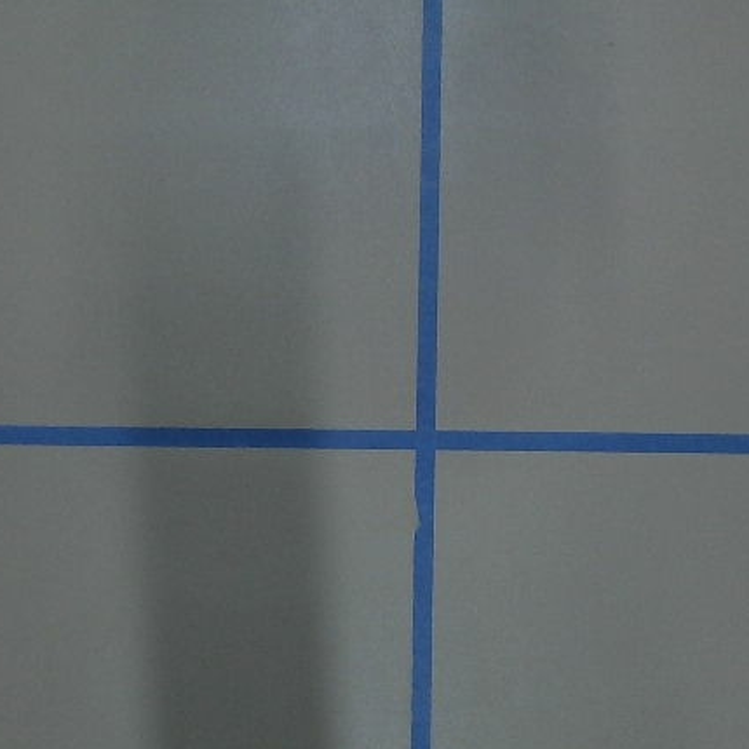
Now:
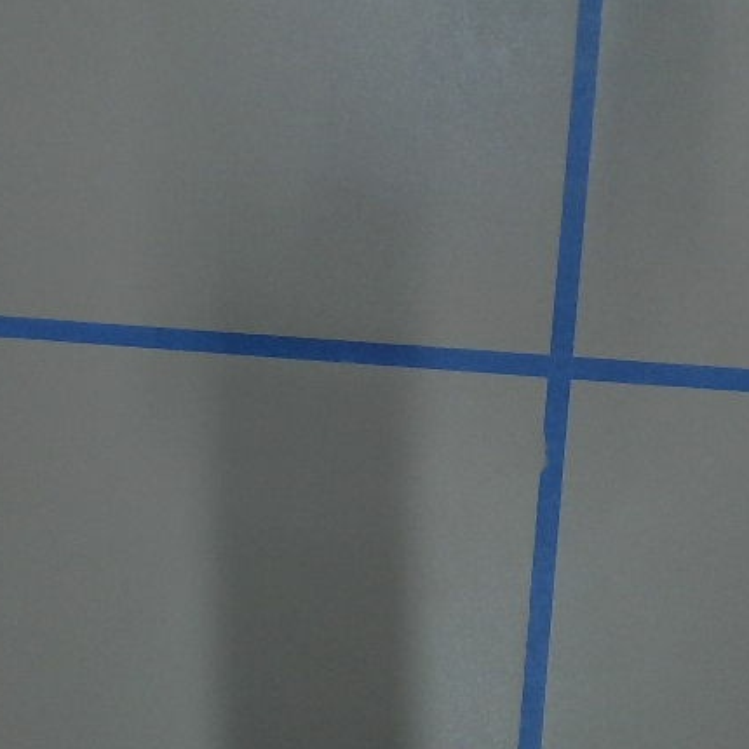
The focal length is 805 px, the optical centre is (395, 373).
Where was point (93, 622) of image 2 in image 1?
[22, 699]
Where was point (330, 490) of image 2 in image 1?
[232, 561]
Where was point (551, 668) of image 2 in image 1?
[435, 704]
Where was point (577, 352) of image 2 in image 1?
[438, 426]
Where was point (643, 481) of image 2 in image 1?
[501, 534]
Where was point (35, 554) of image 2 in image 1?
out of view
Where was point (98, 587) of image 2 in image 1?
[26, 666]
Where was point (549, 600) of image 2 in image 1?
[429, 644]
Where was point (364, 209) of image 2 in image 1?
[250, 315]
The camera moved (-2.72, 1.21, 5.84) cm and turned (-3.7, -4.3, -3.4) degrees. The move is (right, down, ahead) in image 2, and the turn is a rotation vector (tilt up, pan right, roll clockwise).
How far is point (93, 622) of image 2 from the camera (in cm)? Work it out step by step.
In image 1: (22, 699)
Lens distortion: small
Corrected for the turn = (22, 699) rotated by (3.7, 4.3, 3.4) degrees = (84, 611)
Disparity in y = 611 - 622 = -11 px
Pixels from centre = 611 - 373 = 238 px
Depth = (focal length * move down - pixels from centre * move ahead) / disparity = (805 * 1.21 - 238 * 5.84) / (-11) = (974.05 - 1389.92) / (-11) = -415.87 / (-11) = 37.8 cm
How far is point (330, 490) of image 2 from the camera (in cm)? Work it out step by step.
In image 1: (232, 561)
Lens distortion: small
Corrected for the turn = (232, 561) rotated by (3.7, 4.3, 3.4) degrees = (287, 497)
Disparity in x = 287 - 330 = -43 px
Pixels from centre = 287 - 395 = -108 px
Depth = (focal length * move right - pixels from centre * move ahead) / disparity = (805 * (-2.72) - (-108) * 5.84) / (-43) = (-2189.6 - (-630.72)) / (-43) = -1558.88 / (-43) = 36.3 cm
